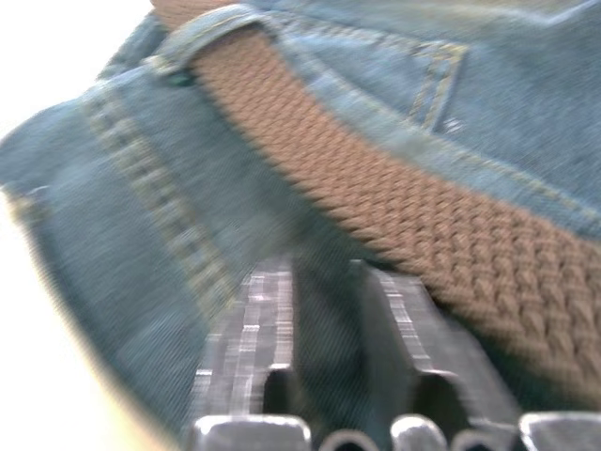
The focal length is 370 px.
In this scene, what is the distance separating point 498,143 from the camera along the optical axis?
117mm

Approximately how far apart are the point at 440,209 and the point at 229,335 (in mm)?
62

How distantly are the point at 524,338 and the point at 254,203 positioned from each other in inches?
3.10

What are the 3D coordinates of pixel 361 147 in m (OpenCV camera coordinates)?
(0.019, -0.023, 0.114)

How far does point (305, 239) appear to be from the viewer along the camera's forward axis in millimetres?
106

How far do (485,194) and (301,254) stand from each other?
54mm

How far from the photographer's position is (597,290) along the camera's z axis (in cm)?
8.2

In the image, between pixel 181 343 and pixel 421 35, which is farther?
pixel 421 35

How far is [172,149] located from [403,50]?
94 mm

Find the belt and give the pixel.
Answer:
[423, 216]

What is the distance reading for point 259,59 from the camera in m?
0.136

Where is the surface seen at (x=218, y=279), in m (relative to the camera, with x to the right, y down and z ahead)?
(-0.023, 0.016, 0.104)

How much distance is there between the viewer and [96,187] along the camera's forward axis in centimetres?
11.9

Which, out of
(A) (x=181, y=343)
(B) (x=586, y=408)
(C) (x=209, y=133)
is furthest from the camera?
(C) (x=209, y=133)

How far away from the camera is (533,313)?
7.9cm

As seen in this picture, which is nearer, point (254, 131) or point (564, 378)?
point (564, 378)

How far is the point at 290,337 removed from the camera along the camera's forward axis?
0.063 metres

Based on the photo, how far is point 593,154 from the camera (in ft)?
0.361
